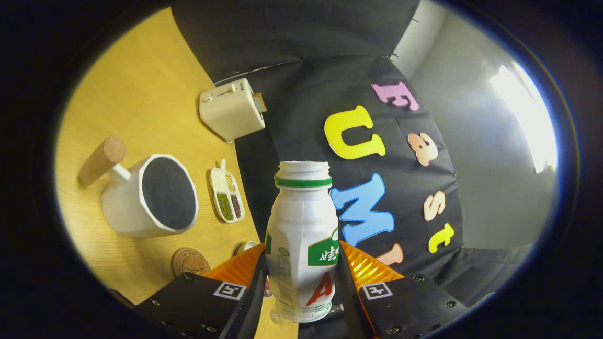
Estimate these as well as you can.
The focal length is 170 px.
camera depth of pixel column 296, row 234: 98 millimeters.
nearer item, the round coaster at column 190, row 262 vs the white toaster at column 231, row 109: The round coaster.
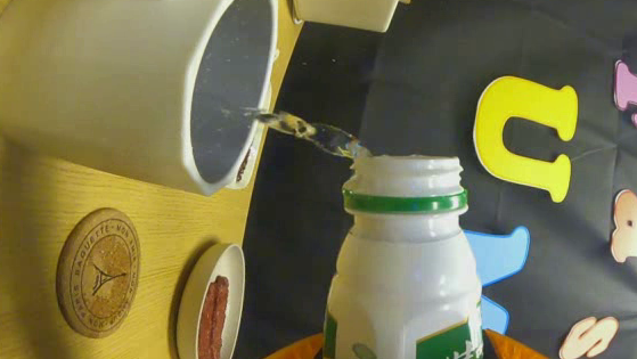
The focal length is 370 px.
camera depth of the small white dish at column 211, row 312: 392 millimeters.
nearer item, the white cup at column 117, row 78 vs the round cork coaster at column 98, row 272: The white cup.
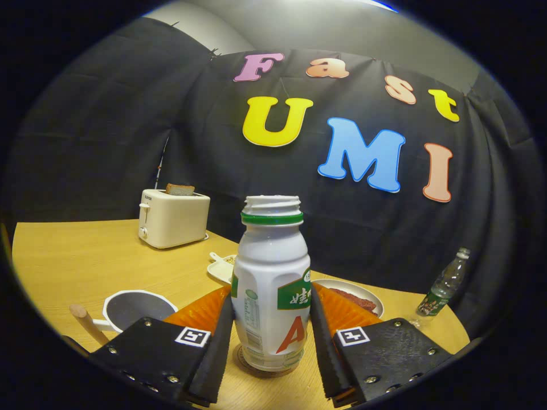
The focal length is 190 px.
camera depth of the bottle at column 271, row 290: 96 millimeters.
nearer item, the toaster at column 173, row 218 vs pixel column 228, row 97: The toaster at column 173, row 218.
